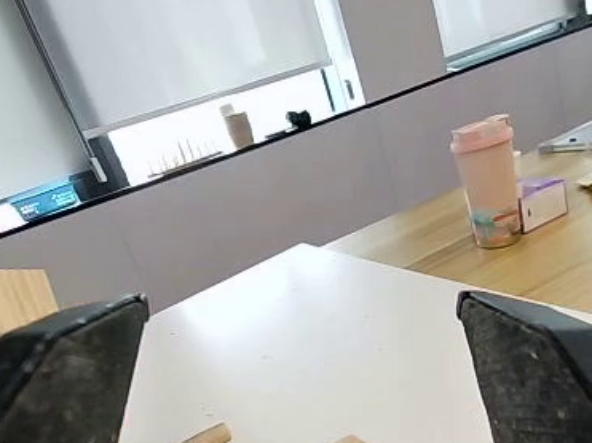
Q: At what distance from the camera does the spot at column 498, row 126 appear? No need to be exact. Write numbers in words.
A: twenty-nine inches
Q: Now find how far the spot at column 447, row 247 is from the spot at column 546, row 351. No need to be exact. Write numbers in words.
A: thirty-two inches
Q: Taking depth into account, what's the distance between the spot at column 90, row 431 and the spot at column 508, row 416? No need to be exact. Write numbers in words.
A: three inches
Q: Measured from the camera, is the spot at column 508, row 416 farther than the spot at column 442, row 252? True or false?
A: false
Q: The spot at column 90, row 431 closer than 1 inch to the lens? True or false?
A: false
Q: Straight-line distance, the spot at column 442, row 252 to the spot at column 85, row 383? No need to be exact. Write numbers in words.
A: thirty-two inches
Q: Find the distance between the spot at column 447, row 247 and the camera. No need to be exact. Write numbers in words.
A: thirty-three inches
